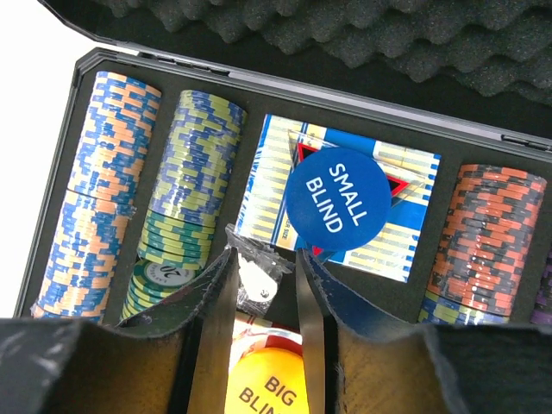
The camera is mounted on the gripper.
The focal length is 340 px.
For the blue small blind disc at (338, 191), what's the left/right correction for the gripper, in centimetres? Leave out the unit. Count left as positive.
-3.3
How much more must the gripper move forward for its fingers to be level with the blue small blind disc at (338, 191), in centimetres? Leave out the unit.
2.6
